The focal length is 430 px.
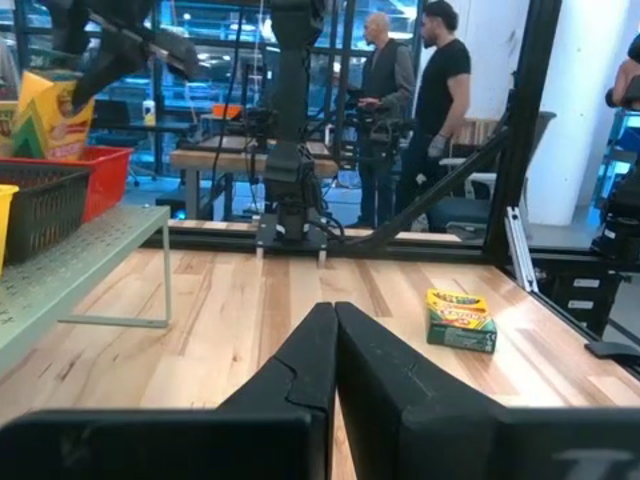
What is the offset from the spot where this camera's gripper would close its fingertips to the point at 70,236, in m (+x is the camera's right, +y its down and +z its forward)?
(-0.207, -0.023, 0.229)

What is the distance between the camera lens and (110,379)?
38.8 cm

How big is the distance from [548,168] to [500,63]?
99.0 centimetres

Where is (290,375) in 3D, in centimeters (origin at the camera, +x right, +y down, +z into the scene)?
(-0.5, 2.1, 6.7)

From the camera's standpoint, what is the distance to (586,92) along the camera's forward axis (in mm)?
3447

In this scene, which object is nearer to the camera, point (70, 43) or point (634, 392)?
point (70, 43)

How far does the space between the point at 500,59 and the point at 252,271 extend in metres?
3.83

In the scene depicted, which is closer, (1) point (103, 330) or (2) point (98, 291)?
(1) point (103, 330)

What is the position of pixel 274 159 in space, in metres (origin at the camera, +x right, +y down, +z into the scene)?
(-0.075, -0.131, 0.701)

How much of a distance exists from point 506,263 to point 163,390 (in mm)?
617

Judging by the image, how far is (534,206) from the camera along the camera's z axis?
3692 millimetres

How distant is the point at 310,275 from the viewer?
26.69 inches

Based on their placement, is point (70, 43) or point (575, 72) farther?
point (575, 72)

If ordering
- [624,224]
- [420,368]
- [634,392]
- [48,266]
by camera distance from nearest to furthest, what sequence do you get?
[420,368]
[48,266]
[634,392]
[624,224]

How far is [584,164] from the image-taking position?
139.90 inches

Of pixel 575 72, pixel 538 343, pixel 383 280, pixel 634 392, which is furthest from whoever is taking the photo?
pixel 575 72

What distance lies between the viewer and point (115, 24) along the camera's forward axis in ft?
1.27

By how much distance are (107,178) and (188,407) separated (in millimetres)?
224

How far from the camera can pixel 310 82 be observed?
0.73 metres

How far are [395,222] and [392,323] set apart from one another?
0.26m

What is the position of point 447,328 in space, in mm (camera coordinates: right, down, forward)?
(145, 102, 501)

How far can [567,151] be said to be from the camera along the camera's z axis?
3.55 m

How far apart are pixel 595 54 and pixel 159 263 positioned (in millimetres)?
3879

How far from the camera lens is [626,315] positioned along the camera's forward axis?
287.8 cm

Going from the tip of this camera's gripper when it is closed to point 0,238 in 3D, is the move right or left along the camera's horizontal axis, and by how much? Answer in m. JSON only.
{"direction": "left", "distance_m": 0.193}

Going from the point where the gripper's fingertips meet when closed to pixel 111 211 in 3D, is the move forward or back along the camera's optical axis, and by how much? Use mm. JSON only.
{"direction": "forward", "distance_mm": 309}

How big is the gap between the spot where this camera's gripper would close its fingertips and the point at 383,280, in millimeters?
578
